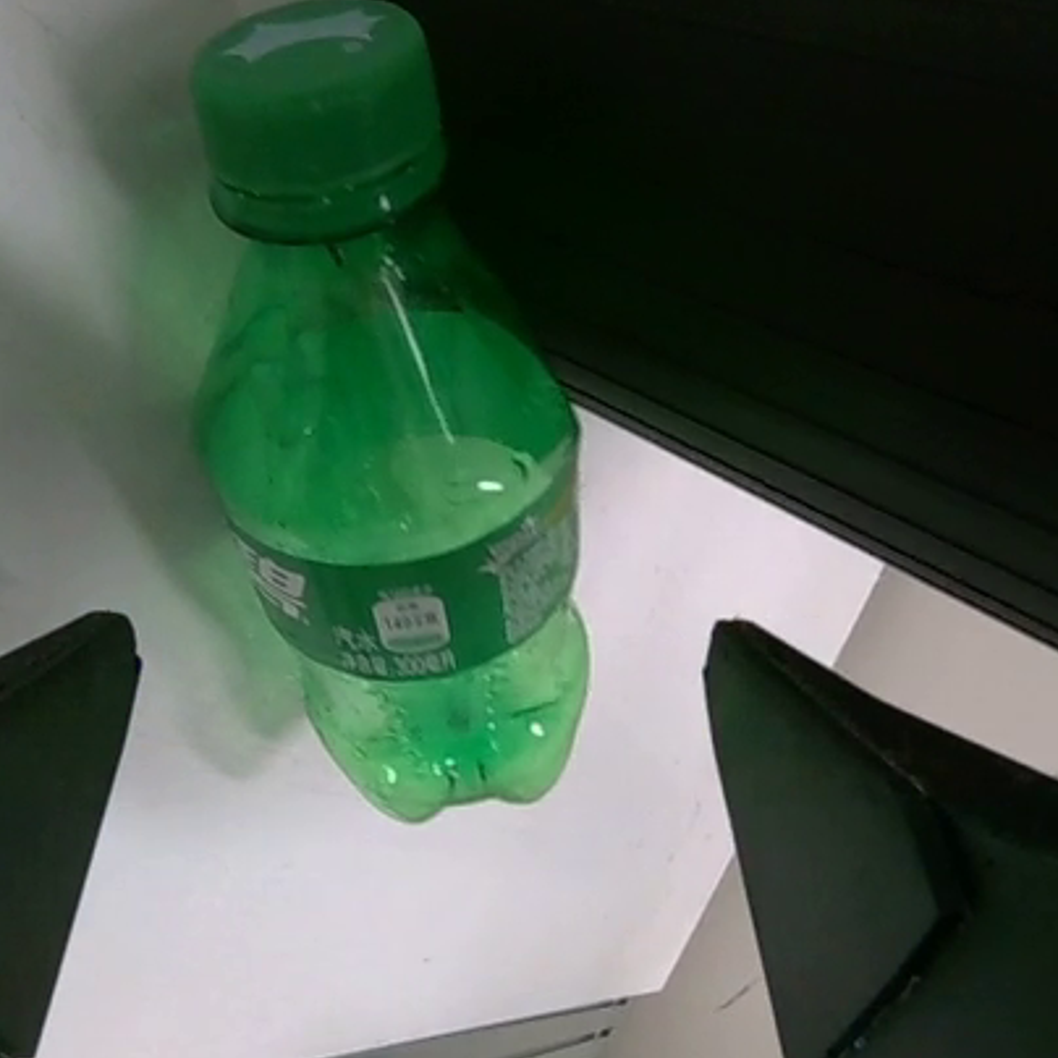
How far should the jaws open to grab the green bottle in m? Answer in a sentence.
Answer: For the green bottle, the width is 0.052 metres.
